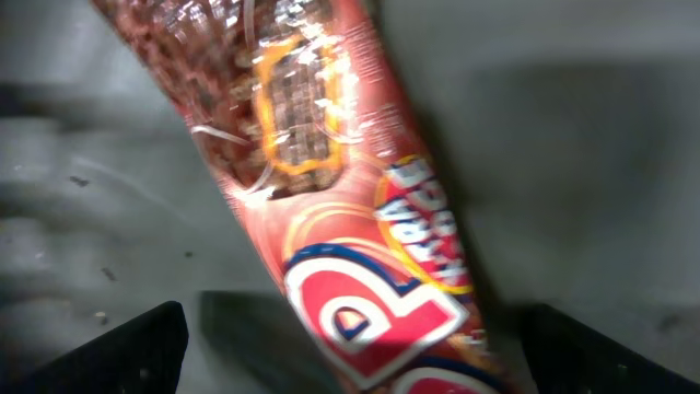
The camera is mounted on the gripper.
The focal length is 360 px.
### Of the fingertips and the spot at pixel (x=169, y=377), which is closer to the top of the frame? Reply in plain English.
The fingertips are nearer the top of the frame than the spot at pixel (x=169, y=377).

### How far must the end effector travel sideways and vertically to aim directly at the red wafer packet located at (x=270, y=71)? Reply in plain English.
The offset is 1.5 cm to the left and 6.4 cm up.

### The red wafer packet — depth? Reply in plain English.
7.1 cm from the camera.

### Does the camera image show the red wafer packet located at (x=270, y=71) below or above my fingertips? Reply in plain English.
In the camera image, the red wafer packet located at (x=270, y=71) is above the fingertips.

